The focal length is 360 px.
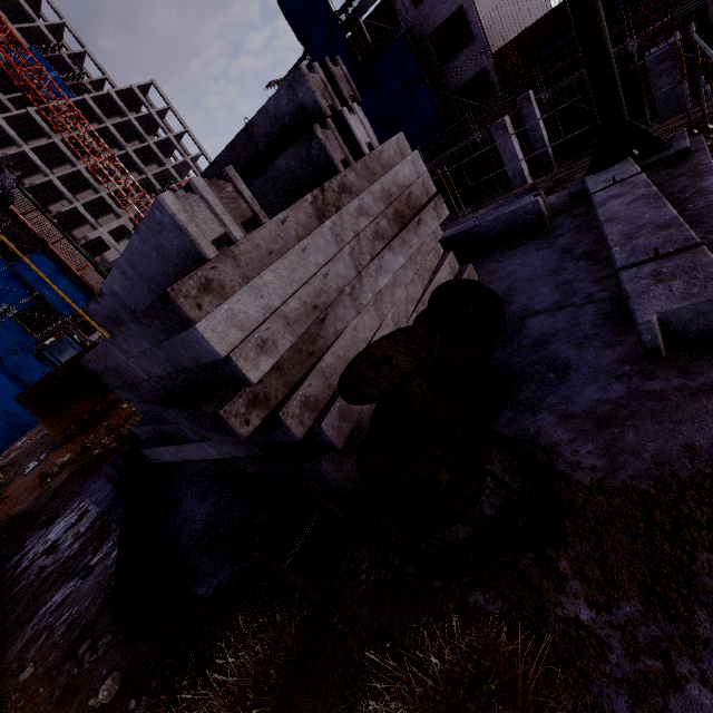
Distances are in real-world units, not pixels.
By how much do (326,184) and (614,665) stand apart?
4.03 meters

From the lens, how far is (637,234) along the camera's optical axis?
138 inches

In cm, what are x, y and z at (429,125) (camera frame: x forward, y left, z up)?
(2828, -579, 1834)

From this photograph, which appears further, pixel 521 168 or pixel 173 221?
pixel 521 168

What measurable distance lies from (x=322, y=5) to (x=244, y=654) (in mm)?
36801

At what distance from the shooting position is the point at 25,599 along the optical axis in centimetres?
559

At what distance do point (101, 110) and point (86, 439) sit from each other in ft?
220

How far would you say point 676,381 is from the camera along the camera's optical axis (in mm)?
2500

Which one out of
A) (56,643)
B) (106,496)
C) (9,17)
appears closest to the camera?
(56,643)

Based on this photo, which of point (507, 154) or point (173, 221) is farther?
point (507, 154)

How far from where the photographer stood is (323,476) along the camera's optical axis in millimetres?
3209

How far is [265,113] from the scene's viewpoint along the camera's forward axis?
3975mm

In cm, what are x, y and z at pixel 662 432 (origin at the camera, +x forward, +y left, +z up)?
(229, -196, -49)

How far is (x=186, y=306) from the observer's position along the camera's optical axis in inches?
98.3

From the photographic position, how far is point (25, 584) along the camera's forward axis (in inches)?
243

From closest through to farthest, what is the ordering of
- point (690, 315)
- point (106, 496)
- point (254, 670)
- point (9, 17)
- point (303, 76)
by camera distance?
point (254, 670)
point (690, 315)
point (303, 76)
point (106, 496)
point (9, 17)

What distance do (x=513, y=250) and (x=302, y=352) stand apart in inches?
171

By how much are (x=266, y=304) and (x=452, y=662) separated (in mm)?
2612

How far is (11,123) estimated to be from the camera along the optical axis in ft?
155

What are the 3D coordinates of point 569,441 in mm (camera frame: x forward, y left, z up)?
(2592, -1551, -620)

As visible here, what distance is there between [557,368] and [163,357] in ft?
11.8

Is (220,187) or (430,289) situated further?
(430,289)

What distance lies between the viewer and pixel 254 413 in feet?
9.38
